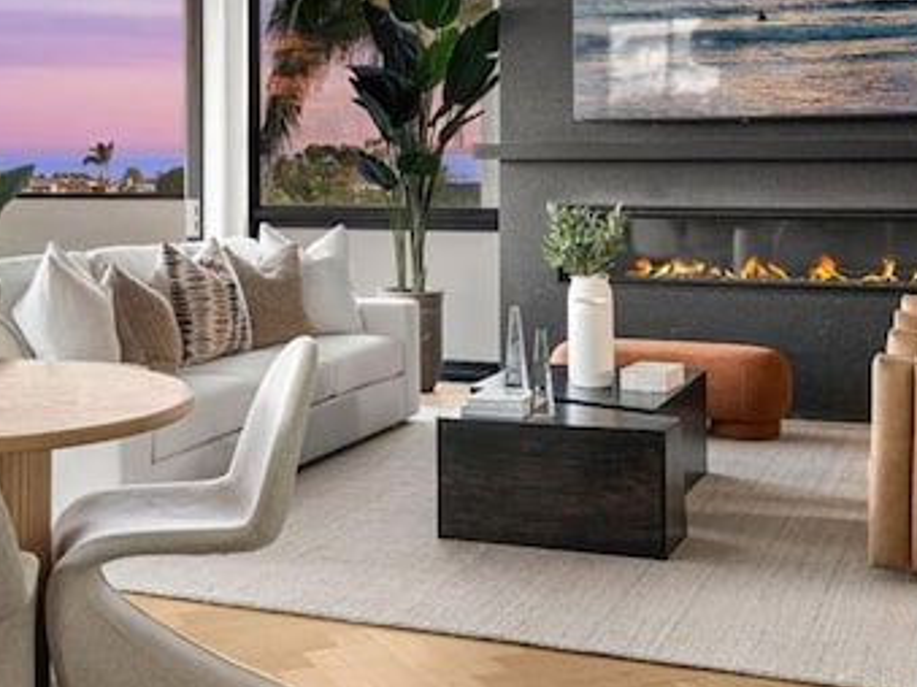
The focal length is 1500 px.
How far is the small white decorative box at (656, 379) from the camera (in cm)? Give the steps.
Opposite edges: (618, 377), (686, 377)
Real span ≈ 22.3 cm
Span in the image = 686 - 618 = 68 px
Distance from the camera = focal length · real span / span in the image = 1500 · 22.3 / 68 = 491.9 cm
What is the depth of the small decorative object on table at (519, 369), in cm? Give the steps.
Opposite edges: (515, 306), (515, 418)
Real span ≈ 35.1 cm
Span in the image = 418 - 306 = 112 px
Distance from the camera = focal length · real span / span in the image = 1500 · 35.1 / 112 = 470.1 cm
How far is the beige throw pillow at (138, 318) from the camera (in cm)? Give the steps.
Opposite edges: (109, 263), (176, 372)
Real span ≈ 43.5 cm
Span in the image = √((176 - 109)² + (372 - 263)²) = 128 px
Distance from the camera = focal length · real span / span in the image = 1500 · 43.5 / 128 = 509.8 cm
